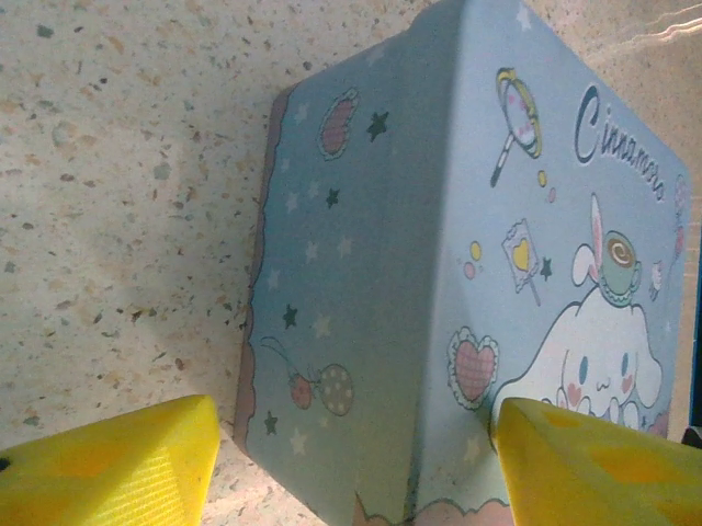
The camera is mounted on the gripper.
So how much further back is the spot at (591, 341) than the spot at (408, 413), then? Roughly 2in farther from the camera.
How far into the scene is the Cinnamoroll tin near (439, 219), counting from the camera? 3in.
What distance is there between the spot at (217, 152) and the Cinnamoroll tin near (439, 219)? Looks like 3in.
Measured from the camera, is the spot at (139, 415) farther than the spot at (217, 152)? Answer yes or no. no
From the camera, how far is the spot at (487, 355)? I'd say 4in.
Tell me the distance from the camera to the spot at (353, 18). That's 6in.
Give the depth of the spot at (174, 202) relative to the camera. It's 5in away.
